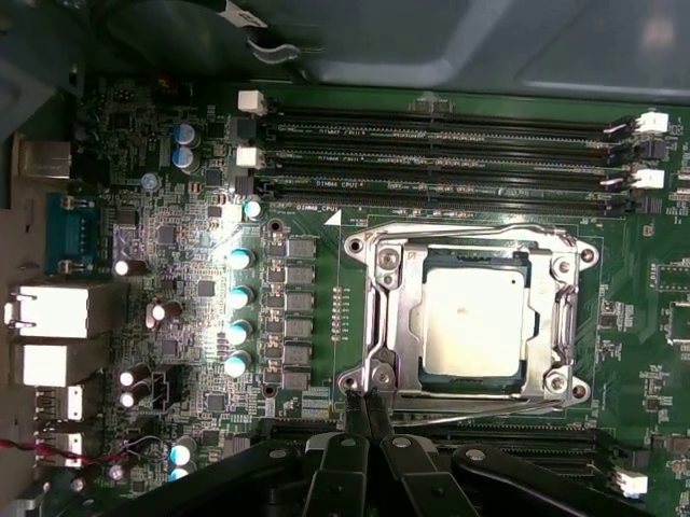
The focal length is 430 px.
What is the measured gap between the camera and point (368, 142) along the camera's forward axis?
170mm

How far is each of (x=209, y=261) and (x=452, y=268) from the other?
0.317ft

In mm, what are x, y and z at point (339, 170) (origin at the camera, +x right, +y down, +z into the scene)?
(-2, -38, 171)

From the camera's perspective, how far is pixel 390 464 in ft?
0.321

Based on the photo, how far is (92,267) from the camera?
170 millimetres

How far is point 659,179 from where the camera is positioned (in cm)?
15.6

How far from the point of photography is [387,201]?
0.563ft

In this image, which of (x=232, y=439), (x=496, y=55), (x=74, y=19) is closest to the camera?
(x=74, y=19)

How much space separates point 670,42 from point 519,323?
0.104m

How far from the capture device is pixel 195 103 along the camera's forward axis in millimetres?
170

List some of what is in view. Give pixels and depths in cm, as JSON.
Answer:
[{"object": "cpu", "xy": [474, 320], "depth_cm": 16.7}]

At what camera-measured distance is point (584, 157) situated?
0.559ft

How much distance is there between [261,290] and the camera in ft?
0.569

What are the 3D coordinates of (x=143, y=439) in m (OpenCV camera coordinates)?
(-0.076, 0.067, 0.162)

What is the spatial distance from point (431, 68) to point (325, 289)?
0.094 metres

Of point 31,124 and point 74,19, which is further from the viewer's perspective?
point 31,124

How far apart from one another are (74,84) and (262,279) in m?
0.090
